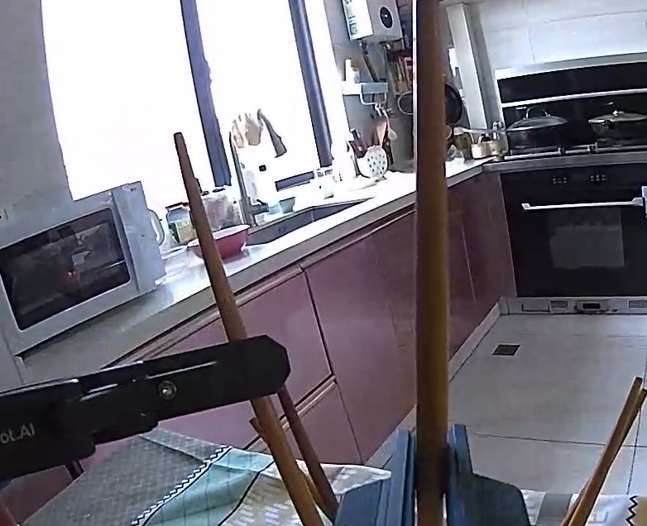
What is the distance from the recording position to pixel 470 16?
262.6 cm

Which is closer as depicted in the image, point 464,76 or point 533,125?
point 533,125

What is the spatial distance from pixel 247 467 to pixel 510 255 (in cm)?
217.9

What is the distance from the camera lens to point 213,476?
508 millimetres

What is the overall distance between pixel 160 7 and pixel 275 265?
127.2 centimetres

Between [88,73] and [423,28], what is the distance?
174.9 cm

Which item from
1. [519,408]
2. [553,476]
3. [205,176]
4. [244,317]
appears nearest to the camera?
[244,317]

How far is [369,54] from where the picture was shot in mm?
2583

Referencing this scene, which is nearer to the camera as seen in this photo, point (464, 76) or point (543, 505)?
point (543, 505)

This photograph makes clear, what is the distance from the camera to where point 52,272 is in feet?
3.146

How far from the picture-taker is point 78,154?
1.495 metres

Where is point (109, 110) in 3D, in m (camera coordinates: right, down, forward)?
(-0.755, -0.533, 1.600)

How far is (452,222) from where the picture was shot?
214.5cm

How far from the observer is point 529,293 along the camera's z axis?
2.414 m

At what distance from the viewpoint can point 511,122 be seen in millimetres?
2539

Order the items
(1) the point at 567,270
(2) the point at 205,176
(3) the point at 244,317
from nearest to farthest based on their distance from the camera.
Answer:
(3) the point at 244,317 → (2) the point at 205,176 → (1) the point at 567,270

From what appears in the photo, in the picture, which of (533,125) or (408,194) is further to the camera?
(533,125)

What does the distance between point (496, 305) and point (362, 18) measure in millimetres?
1663

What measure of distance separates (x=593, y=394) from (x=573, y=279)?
79.2 cm

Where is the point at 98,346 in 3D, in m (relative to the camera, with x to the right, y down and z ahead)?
(-0.414, 0.136, 0.849)

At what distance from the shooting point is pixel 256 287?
1173mm

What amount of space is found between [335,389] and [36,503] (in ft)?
2.946

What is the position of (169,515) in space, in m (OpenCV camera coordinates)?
(-0.170, 0.250, 0.462)
